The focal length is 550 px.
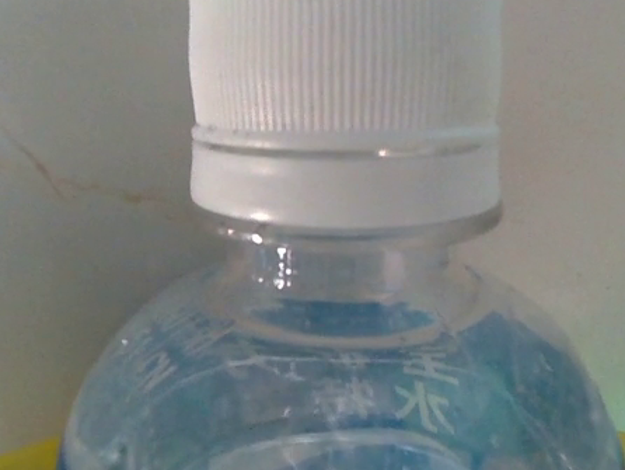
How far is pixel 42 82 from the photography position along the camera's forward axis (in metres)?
0.075

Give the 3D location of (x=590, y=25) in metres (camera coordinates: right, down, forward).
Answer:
(0.053, -0.040, 0.102)

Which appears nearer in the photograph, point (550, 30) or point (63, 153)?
point (63, 153)

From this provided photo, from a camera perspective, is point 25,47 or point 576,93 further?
point 576,93

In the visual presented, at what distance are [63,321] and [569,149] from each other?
9.7 centimetres

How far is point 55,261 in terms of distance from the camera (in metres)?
0.082

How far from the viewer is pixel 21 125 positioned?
76mm

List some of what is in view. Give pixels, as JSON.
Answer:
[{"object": "white cap", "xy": [346, 83]}, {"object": "small clear bottle", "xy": [346, 364]}]

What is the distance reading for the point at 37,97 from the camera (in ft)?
0.249

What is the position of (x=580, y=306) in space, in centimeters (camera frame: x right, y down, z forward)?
(6.0, 1.6, 12.1)

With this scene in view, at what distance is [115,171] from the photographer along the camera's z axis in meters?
0.082

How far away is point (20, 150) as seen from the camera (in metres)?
0.077

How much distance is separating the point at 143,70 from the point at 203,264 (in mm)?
31

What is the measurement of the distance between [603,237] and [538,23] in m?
0.049

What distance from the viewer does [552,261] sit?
11.5cm

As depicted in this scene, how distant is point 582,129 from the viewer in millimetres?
108

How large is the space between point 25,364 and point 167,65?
0.165 feet

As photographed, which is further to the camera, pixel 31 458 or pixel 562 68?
pixel 562 68
